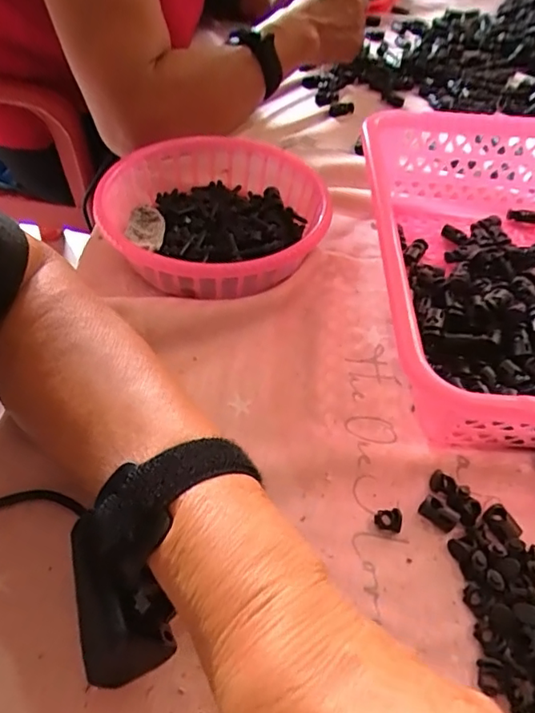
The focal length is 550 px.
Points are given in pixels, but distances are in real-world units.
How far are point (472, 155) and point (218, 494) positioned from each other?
15.69 inches

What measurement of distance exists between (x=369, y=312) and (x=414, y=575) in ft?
0.617

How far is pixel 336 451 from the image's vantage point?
0.319 metres

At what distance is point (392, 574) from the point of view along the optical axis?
278 mm

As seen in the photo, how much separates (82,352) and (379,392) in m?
0.188

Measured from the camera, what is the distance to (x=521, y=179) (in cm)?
47.8

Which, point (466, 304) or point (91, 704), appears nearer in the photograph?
point (91, 704)

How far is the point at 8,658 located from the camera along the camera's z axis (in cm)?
24.4

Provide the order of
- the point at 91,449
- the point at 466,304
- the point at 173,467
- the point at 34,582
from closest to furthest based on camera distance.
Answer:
the point at 173,467 < the point at 91,449 < the point at 34,582 < the point at 466,304

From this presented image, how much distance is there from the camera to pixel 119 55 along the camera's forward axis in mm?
471

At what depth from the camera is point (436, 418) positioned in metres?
0.303

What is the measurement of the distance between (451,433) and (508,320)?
0.103m

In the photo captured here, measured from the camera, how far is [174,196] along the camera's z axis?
46.7 cm

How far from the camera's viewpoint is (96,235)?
17.28 inches

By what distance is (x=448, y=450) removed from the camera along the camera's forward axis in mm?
325

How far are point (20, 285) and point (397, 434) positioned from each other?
0.226 metres

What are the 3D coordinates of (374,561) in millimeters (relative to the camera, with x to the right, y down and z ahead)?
(55, 105, 281)

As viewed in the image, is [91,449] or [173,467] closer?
[173,467]

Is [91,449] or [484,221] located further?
[484,221]

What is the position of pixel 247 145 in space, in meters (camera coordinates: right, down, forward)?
(-0.017, -0.178, 0.463)

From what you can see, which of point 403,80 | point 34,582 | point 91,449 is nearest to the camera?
point 91,449

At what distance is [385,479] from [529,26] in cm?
73.2

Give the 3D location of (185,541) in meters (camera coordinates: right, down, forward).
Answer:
(-0.029, 0.064, 0.191)
